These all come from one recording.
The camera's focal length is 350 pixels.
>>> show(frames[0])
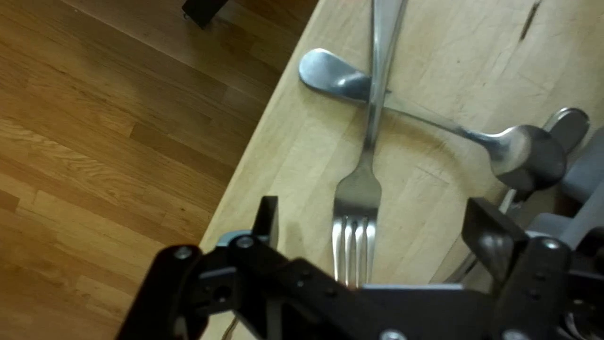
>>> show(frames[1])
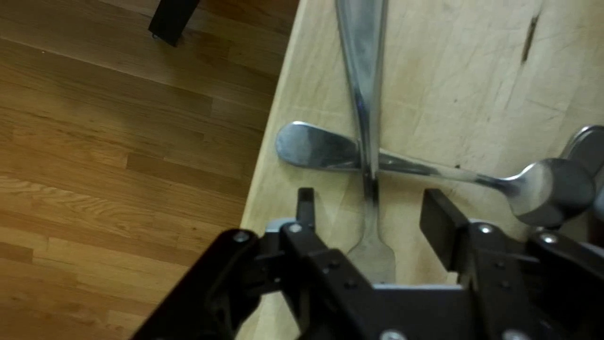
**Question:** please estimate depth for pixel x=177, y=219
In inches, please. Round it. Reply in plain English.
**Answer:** The z-distance from the camera to pixel x=177, y=219 is 45 inches.

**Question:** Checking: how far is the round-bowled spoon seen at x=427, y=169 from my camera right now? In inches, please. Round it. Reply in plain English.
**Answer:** From the viewpoint of this photo, the round-bowled spoon seen at x=427, y=169 is 7 inches away.

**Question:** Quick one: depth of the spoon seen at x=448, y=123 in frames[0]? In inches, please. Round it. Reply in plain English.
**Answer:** The estimated depth of the spoon seen at x=448, y=123 in frames[0] from the camera is 8 inches.

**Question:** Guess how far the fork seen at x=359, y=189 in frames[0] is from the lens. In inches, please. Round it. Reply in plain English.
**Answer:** The fork seen at x=359, y=189 in frames[0] has a depth from the camera of 8 inches.

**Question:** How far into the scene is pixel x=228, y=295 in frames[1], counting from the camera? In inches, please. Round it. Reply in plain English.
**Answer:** The camera's distance to pixel x=228, y=295 in frames[1] comes out to 4 inches.

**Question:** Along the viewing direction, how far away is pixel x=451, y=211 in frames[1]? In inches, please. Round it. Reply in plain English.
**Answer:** The camera sees pixel x=451, y=211 in frames[1] at a depth of 5 inches.

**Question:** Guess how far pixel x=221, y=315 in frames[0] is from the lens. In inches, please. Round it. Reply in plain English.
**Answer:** The distance from the camera to pixel x=221, y=315 in frames[0] is 9 inches.

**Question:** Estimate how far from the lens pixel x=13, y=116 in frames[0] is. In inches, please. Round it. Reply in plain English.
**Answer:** The estimated depth of pixel x=13, y=116 in frames[0] from the camera is 43 inches.

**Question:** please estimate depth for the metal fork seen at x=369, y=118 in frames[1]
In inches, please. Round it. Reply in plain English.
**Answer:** Measured from the camera, the metal fork seen at x=369, y=118 in frames[1] is 6 inches away.

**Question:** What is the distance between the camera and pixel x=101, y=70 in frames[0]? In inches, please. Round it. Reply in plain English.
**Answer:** Seen from the camera, pixel x=101, y=70 in frames[0] lies at a depth of 41 inches.

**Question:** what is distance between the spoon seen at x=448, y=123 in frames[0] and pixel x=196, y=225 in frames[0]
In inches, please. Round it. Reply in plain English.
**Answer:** The real-world distance between the spoon seen at x=448, y=123 in frames[0] and pixel x=196, y=225 in frames[0] is approximately 43 inches.

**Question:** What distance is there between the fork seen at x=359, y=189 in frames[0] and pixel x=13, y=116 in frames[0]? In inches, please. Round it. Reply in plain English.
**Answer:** The direct distance between the fork seen at x=359, y=189 in frames[0] and pixel x=13, y=116 in frames[0] works out to 51 inches.

